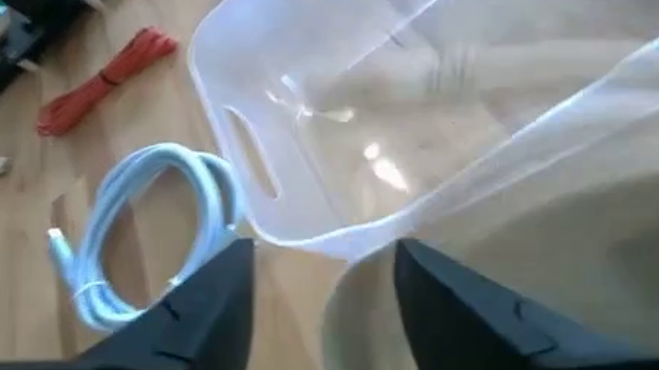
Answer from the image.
**Question:** Am I right that the spot at pixel (348, 25) is closer to the camera than the spot at pixel (3, 150), or not? (Y/N)
**Answer:** Y.

**Question:** Is it more than 0.6 m from the camera to the spot at pixel (146, 184)? (Y/N)
**Answer:** N.

**Question:** From the camera's point of view, is the spot at pixel (190, 21) more than 0.2 m away? (Y/N)
**Answer:** Y.

**Question:** How far is the spot at pixel (421, 266) from where the picture was taken? Tell me briefly.
**Answer:** It's about 0.091 m away.

**Question:** Find the distance between the spot at pixel (388, 60) and the spot at pixel (3, 150). Tell me briefly.
**Answer:** I get 0.421 m.

